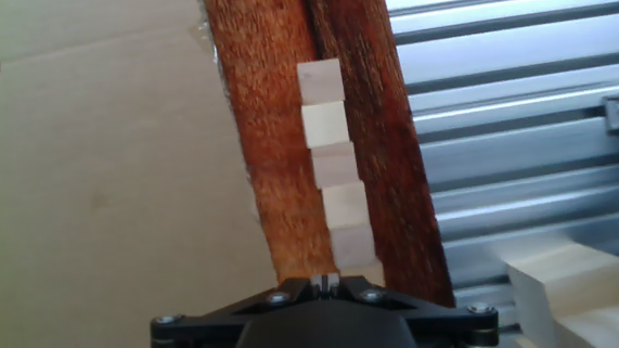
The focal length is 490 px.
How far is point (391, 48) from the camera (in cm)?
37.5
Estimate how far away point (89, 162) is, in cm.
34.8
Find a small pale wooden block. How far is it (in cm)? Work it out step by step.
Location: (320, 75)
Edge pixels: (299, 85), (342, 79)
Size in the image = sqrt((342 - 299)^2 + (85 - 79)^2) = 43 px
Real size ≈ 3.0 cm
Depth = focal length * real size / size in the image = 490 * 3.0 / 43 = 34.2 cm
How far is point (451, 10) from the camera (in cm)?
38.1
